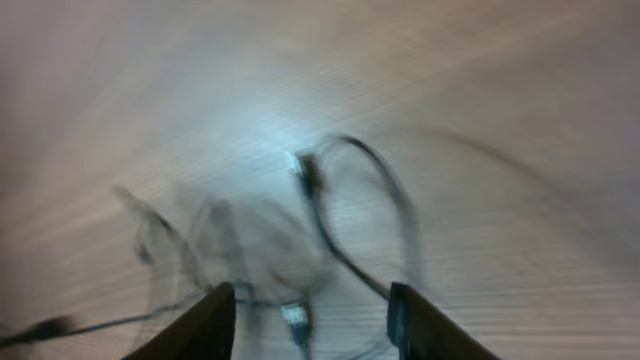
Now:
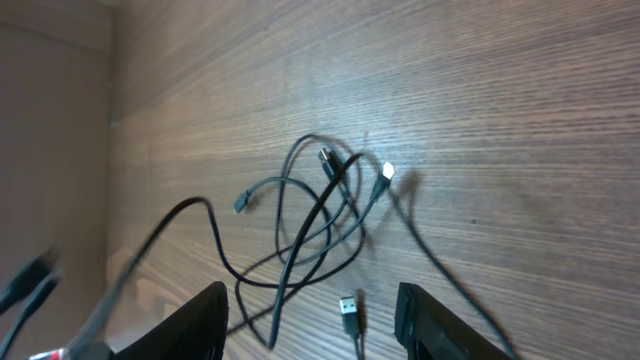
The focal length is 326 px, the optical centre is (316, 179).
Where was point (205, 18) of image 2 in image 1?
[56, 78]
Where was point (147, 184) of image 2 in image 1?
[42, 270]
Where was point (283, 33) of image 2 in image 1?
[133, 76]
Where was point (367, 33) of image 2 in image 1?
[205, 58]
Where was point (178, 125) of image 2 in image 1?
[58, 196]
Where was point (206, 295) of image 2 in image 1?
on the gripper
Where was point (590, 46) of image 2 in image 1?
[373, 28]
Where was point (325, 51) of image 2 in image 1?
[175, 84]
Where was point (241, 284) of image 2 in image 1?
hidden
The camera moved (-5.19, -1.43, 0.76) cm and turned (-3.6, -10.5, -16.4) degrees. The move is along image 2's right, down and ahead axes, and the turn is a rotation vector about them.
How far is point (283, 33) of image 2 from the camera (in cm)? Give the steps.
In image 1: (133, 76)
Lens distortion: small
With the camera's turn undone = (133, 76) rotated by (3.6, 10.5, 16.4) degrees = (237, 24)
Parallax in x = 237 − 283 = -46 px
Pixels from centre = 237 − 316 = -79 px
Depth = (focal length × move right − pixels from centre × move ahead) / parallax = (326 × (-5.19) − (-79) × 0.76) / (-46) = (-1691.94 − (-60.04)) / (-46) = -1631.9 / (-46) = 35.5 cm
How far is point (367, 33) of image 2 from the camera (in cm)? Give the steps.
In image 1: (205, 58)
Lens distortion: small
With the camera's turn undone = (205, 58) rotated by (3.6, 10.5, 16.4) degrees = (306, 21)
Parallax in x = 306 − 367 = -61 px
Pixels from centre = 306 − 316 = -10 px
Depth = (focal length × move right − pixels from centre × move ahead) / parallax = (326 × (-5.19) − (-10) × 0.76) / (-61) = (-1691.94 − (-7.6)) / (-61) = -1684.34 / (-61) = 27.6 cm
